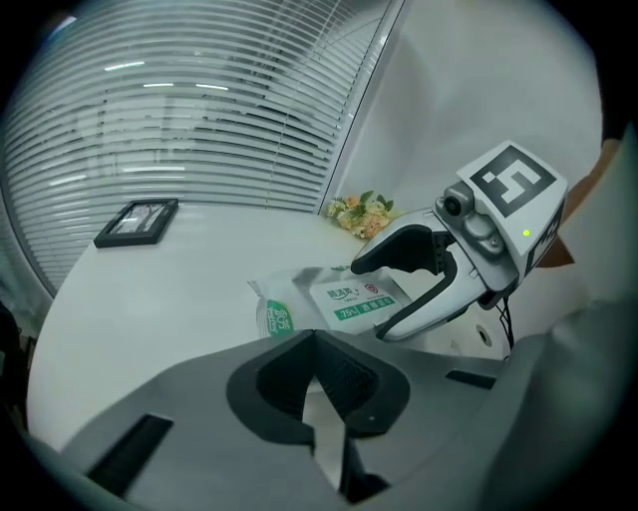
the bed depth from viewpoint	Bed not found
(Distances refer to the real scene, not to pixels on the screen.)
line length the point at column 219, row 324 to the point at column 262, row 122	16 in
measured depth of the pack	5 in
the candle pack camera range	No candle pack visible
